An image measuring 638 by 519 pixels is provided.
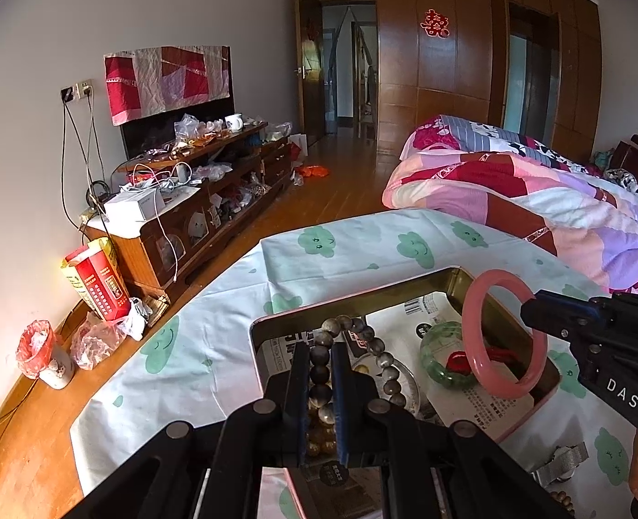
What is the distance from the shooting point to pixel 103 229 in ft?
3.013

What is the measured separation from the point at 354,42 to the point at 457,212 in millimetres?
4454

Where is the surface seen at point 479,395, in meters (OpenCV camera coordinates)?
(0.127, 0.104, 0.178)

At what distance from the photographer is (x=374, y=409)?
0.072m

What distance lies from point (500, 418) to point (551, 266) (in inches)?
9.99

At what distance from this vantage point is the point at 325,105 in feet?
11.761

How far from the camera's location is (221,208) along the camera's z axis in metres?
1.449

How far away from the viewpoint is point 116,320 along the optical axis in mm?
918

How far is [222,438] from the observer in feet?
0.188

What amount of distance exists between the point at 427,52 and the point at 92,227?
3.072 meters

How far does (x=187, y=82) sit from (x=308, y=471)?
167.5 centimetres

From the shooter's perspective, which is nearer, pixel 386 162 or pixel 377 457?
pixel 377 457

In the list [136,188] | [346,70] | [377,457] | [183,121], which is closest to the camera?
[377,457]

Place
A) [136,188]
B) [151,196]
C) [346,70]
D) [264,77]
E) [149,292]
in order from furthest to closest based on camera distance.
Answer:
1. [346,70]
2. [264,77]
3. [149,292]
4. [136,188]
5. [151,196]

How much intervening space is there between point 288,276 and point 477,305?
0.197 metres

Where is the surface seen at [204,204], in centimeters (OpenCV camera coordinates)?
(-53.8, -26.5, 124.1)

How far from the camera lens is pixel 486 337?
219 mm

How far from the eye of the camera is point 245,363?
0.689 ft

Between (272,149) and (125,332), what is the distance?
4.568ft

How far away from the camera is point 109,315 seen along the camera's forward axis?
947 mm

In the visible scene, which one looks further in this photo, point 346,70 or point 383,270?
point 346,70

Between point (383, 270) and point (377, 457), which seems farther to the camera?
point (383, 270)

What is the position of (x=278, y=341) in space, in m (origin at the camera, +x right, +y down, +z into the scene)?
(-0.032, 0.065, 0.217)
